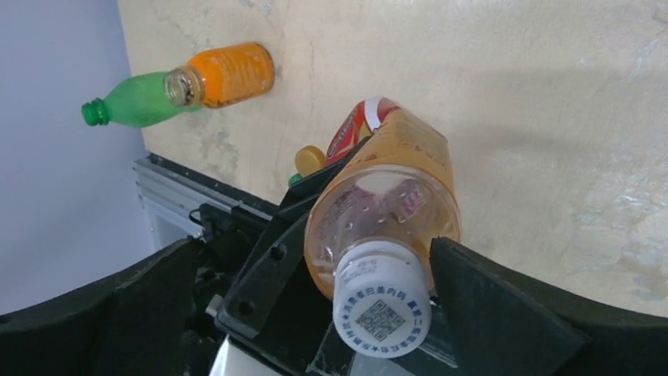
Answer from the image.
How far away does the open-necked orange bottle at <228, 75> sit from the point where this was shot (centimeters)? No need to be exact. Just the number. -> 43
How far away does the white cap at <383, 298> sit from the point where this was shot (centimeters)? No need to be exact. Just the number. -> 12
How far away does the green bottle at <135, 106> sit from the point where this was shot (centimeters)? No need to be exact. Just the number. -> 48
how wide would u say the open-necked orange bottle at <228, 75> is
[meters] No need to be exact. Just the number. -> 0.06
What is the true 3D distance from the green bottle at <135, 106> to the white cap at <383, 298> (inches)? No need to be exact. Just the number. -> 17
